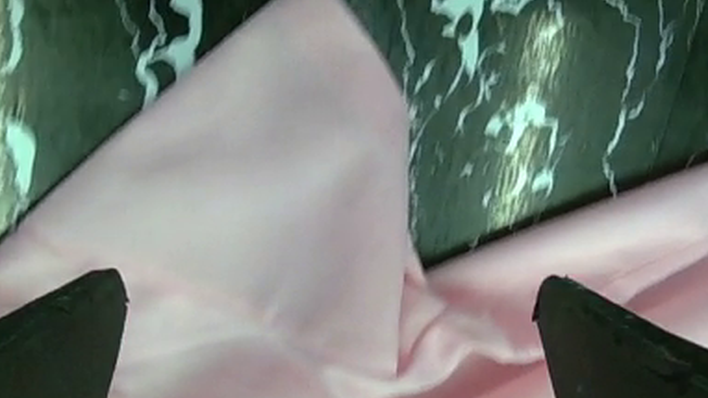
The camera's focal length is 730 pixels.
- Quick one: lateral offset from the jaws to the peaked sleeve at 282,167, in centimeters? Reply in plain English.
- Lining my fingers up with the peaked sleeve at 282,167 takes a sideways move of 1.9 centimeters to the left.
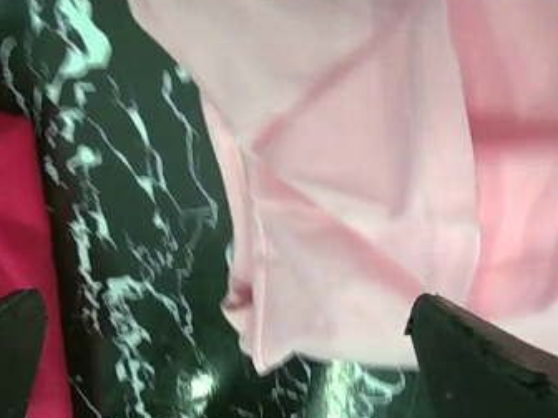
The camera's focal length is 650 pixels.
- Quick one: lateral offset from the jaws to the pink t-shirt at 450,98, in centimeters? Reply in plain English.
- Lining my fingers up with the pink t-shirt at 450,98 takes a sideways move of 6.7 centimeters to the right.
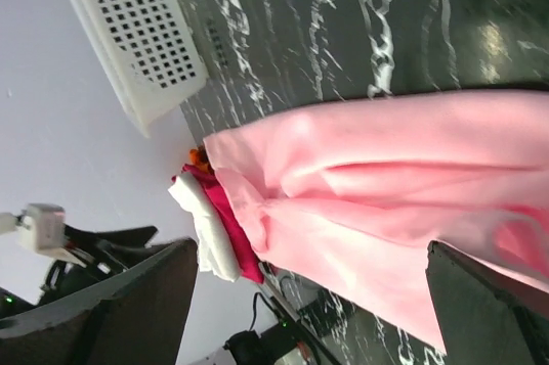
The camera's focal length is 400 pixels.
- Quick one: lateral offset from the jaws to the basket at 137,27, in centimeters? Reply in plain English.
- Lining my fingers up with the basket at 137,27 takes a sideways move of 20.1 centimeters to the left.
